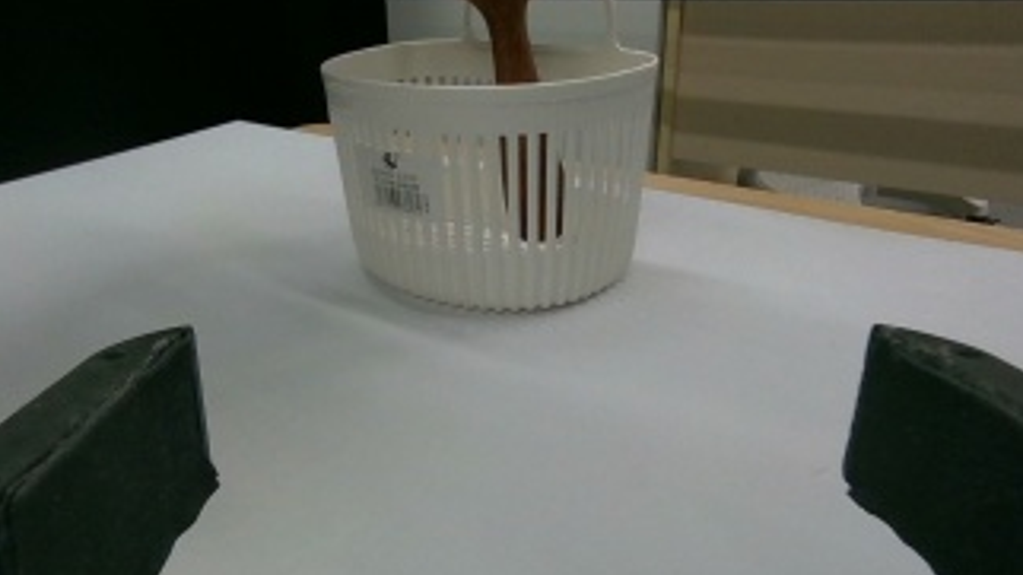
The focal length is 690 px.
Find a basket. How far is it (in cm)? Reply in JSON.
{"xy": [494, 173], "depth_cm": 27.8}
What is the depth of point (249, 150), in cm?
59.4
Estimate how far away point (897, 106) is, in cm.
123.1
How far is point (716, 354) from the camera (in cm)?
27.7
